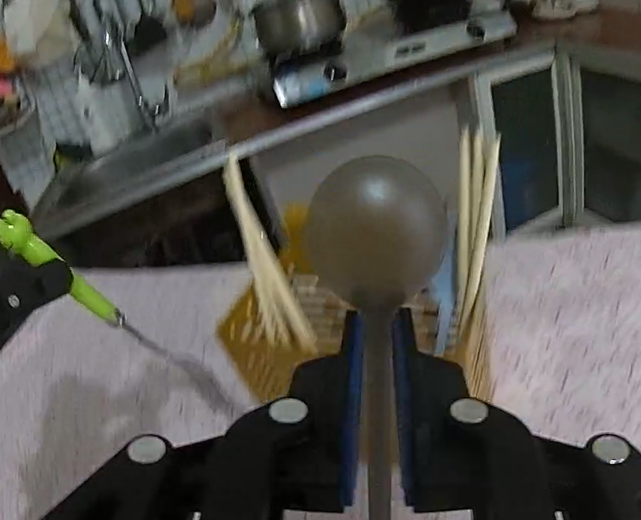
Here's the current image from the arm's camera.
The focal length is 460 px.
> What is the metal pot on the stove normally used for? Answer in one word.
Cooking
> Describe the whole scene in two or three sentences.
A black gripper holds a rounded, grey spoon-like utensil upright over a table with a pale, patterned covering. Behind it is a yellowish basket with light wooden sticks standing in it, and a green-handled utensil is held at the left. In the background there is a counter with a sink, a stove and a metal pot.
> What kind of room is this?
A kitchen
> Of the surface at (276,359) and the surface at (270,210), which is a longer way from the camera?
surface at (270,210)
